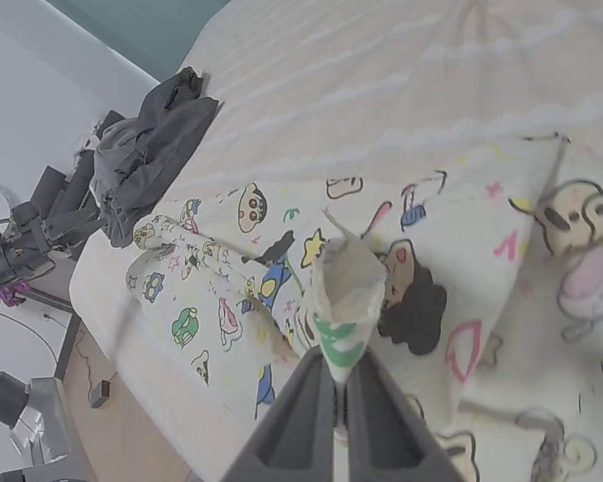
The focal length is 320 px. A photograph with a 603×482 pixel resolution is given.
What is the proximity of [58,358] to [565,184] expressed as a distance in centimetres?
320.6

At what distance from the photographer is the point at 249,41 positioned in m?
0.677

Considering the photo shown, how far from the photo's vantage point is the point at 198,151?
57.2 centimetres

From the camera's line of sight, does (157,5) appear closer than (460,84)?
No

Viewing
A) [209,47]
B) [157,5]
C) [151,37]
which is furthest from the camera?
[151,37]

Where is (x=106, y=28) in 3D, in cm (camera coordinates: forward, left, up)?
(195.9, 157.1, 155.8)

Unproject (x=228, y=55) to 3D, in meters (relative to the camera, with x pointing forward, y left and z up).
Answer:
(0.759, 0.205, 0.483)

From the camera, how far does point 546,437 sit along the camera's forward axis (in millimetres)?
114

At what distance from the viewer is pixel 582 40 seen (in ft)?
0.449

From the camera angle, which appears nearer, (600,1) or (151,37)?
(600,1)

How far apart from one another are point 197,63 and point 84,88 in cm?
187.1

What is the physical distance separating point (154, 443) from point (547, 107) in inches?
62.14

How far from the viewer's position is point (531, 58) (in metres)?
0.167

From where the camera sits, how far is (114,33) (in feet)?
6.599

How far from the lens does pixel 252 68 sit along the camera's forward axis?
56.3cm

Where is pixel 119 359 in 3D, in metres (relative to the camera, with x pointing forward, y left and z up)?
(0.494, 0.295, -0.201)

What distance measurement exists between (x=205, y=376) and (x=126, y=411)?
154.6 centimetres

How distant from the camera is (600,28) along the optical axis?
12.6 centimetres

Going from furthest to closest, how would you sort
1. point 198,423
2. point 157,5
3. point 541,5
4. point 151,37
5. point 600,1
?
point 151,37 → point 157,5 → point 198,423 → point 541,5 → point 600,1

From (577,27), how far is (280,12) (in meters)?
0.657

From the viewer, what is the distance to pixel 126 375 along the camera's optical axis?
462 mm

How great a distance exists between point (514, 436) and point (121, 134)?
110.2cm

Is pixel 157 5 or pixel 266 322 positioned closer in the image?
pixel 266 322
